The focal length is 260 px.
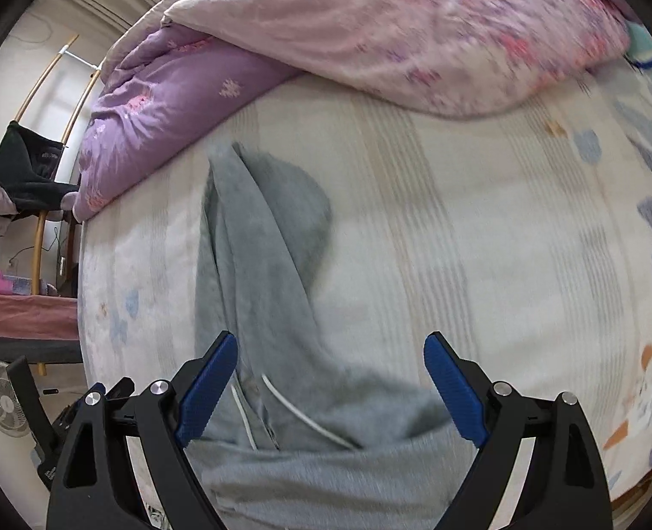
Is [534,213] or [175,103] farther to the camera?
[175,103]

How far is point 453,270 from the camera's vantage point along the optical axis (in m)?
0.23

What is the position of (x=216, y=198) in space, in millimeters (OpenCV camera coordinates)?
(-145, -87, 322)

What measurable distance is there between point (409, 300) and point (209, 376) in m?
0.20

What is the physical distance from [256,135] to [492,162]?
308mm

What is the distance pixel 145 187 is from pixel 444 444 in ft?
2.07

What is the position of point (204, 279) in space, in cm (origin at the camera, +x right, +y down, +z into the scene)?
(-15.1, 1.8, 30.3)

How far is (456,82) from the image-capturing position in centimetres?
22.7

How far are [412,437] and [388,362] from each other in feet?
0.29

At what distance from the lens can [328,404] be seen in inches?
9.96

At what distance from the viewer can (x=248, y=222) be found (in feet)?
1.01

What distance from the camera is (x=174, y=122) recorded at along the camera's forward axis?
1.162ft

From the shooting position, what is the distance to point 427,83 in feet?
0.78

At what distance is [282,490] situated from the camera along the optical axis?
0.23 m

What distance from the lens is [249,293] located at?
0.29 metres

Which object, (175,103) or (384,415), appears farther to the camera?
(175,103)

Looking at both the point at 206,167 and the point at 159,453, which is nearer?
the point at 159,453

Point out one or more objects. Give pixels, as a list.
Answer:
- white fan [4,396]
- wooden rack [37,254]
